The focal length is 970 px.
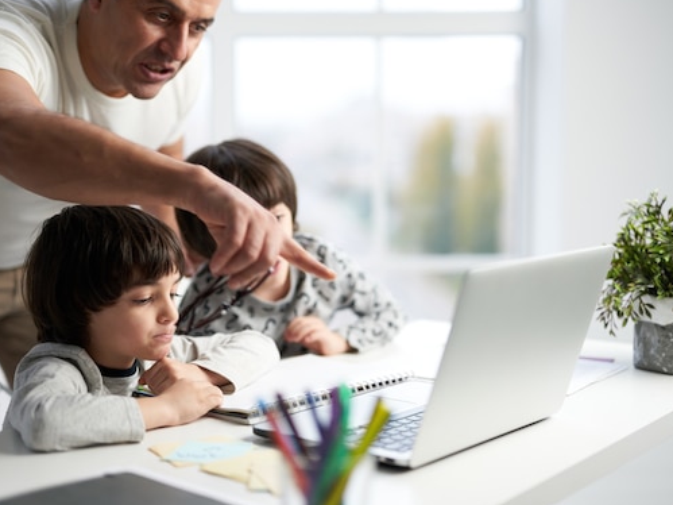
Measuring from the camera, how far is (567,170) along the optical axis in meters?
2.81

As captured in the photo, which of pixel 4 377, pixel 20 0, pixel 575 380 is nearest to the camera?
pixel 575 380

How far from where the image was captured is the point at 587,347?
180 cm

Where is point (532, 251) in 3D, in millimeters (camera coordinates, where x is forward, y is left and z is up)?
(3156, -632, 2)

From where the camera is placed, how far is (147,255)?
1343mm

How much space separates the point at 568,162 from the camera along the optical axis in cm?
281

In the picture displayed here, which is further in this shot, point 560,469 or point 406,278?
point 406,278

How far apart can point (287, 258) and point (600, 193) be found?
179 centimetres

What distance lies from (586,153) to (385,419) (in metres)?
2.20

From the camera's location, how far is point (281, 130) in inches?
126

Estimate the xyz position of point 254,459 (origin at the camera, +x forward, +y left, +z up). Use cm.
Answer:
(109, 9, -23)

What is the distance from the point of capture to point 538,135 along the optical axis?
3.06 meters

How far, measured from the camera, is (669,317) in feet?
5.03

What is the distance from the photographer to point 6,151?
1227mm

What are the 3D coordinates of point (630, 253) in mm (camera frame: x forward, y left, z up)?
(1575, -474, -1)

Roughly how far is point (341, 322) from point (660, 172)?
40.8 inches

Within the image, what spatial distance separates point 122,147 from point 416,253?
2.13m

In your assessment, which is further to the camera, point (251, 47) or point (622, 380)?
point (251, 47)

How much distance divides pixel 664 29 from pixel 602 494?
1.36 meters

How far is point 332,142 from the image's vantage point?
126 inches

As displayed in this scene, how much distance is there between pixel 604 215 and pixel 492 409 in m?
1.77

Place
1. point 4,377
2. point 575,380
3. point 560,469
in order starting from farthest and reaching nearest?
point 4,377 > point 575,380 > point 560,469

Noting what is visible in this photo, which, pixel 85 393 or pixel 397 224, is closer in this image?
pixel 85 393
